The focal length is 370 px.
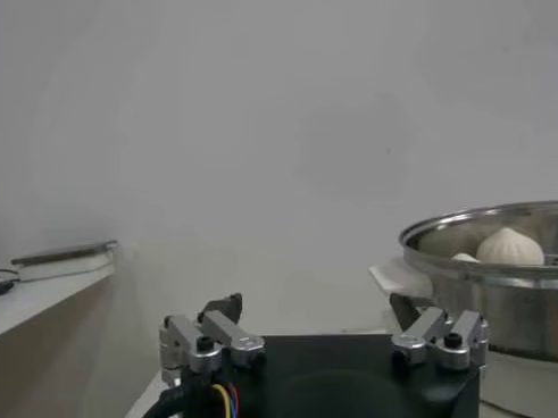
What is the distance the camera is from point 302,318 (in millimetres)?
662

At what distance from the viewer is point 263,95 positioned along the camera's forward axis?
0.63 meters

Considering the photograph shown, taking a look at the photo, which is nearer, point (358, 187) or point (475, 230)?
point (475, 230)

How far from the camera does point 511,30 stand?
0.60 m

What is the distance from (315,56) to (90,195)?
17.85 inches

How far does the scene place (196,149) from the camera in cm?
64.6

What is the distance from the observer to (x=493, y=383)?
28.8 centimetres

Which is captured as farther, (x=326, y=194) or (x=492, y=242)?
(x=326, y=194)

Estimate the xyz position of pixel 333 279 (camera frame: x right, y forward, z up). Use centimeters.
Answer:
(9.7, 65.4, -12.5)

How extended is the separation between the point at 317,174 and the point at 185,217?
0.786 ft

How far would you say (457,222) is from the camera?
1.496 feet

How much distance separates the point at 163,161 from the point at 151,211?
0.291 ft

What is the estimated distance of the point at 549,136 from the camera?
0.62 meters

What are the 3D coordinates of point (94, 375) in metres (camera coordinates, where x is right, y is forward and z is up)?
(-0.332, 0.683, -0.300)

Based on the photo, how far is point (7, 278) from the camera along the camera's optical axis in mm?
621

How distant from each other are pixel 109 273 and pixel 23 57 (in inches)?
15.41

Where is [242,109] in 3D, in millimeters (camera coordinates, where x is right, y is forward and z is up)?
(-61, 638, 168)

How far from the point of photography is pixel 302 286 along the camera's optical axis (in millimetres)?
657

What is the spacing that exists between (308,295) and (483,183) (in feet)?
1.19

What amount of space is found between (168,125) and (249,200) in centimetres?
18.7

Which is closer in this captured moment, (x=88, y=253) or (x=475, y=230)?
(x=475, y=230)
